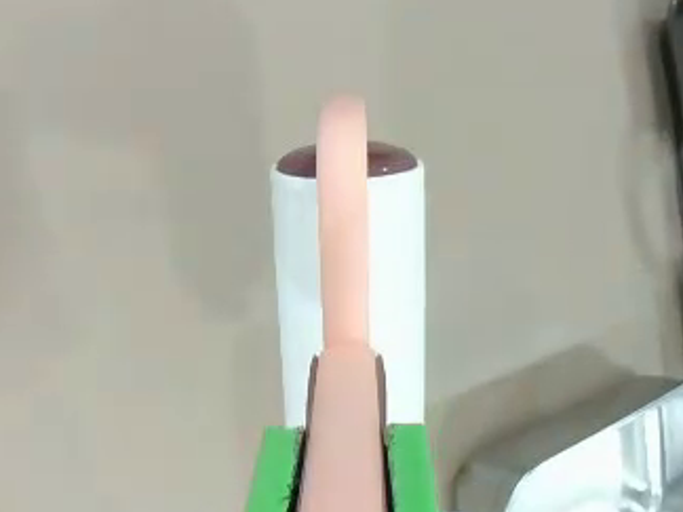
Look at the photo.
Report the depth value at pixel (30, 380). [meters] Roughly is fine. Pixel (30, 380) sits about 0.30 m away.
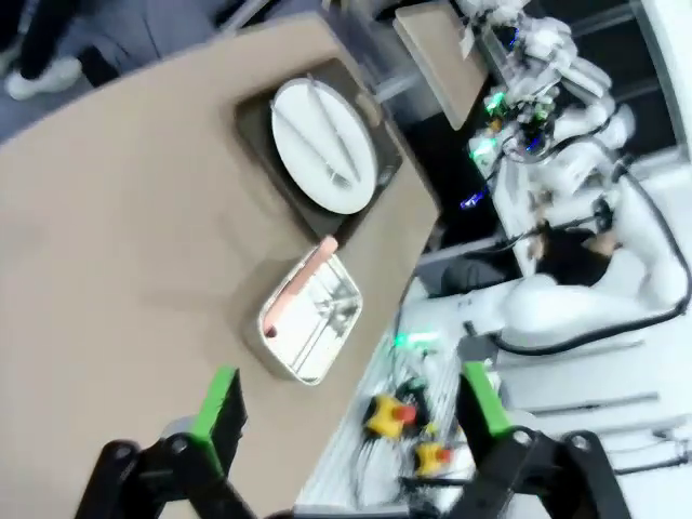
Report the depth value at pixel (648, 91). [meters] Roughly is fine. Pixel (648, 91) sits about 3.01 m away.
